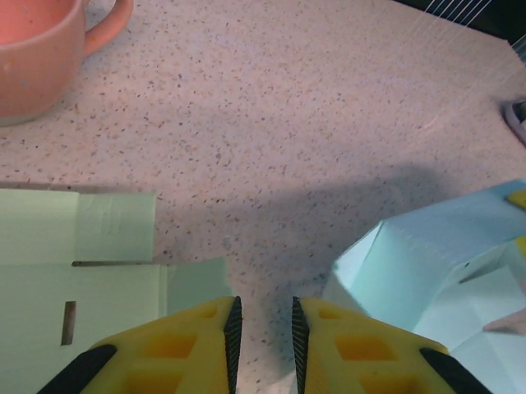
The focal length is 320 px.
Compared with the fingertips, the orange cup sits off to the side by 11cm left.
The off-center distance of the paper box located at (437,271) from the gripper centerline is 7cm right.
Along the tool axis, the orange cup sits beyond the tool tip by 10cm.
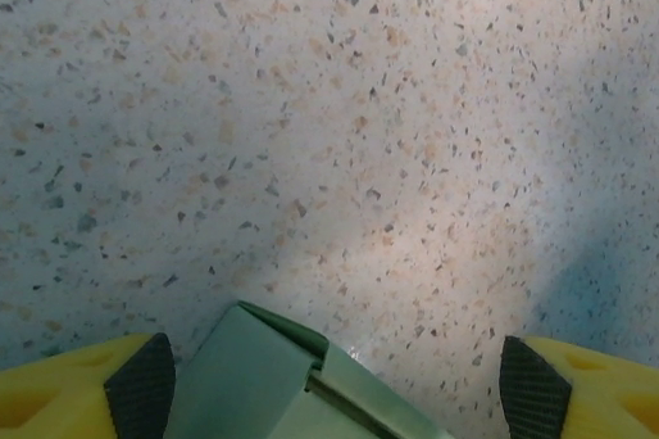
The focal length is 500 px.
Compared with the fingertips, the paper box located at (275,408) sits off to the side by 1cm left.
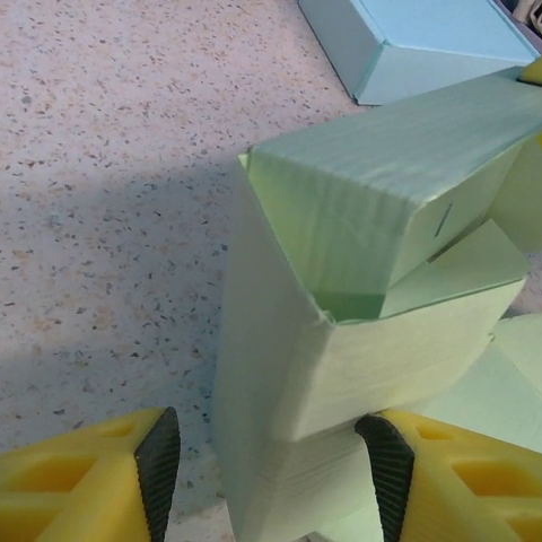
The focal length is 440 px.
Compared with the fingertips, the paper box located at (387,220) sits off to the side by 2cm right.
